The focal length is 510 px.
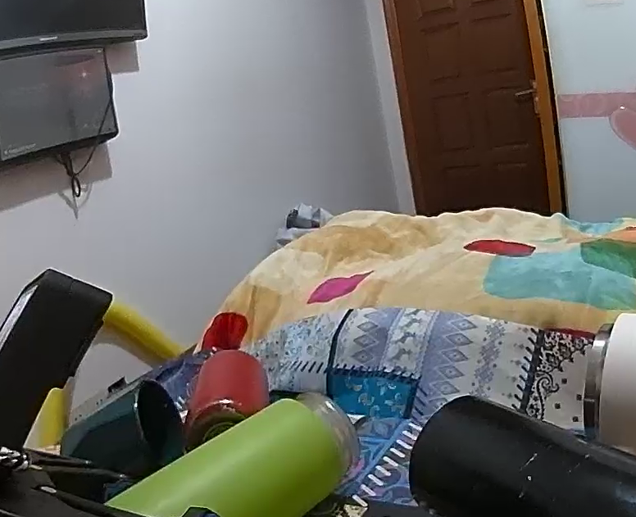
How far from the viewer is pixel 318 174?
232.5cm

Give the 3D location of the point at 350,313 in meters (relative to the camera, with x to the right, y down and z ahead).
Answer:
(0.039, 0.065, 0.602)

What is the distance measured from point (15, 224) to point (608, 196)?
80.73 inches

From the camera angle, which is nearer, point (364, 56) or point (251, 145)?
point (251, 145)

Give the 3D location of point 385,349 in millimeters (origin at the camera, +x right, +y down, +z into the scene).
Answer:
(72, 97, 533)

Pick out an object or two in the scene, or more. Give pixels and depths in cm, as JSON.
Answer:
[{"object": "black cup", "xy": [617, 488], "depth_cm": 13.1}, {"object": "green cup", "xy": [240, 464], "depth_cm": 23.0}]

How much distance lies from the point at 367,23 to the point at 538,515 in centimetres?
304.7

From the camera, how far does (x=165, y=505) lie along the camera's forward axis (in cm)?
20.3

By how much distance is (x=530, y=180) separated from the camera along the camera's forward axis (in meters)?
2.533

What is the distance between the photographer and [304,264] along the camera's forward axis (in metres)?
0.858

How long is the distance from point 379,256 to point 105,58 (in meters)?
1.069

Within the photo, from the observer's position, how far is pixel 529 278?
549 mm

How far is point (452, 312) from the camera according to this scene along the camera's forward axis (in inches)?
20.83

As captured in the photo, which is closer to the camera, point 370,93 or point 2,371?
point 2,371

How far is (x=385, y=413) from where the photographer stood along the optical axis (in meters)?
0.499

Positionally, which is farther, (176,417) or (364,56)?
(364,56)

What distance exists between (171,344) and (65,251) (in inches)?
17.94

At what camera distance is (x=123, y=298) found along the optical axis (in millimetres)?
1438
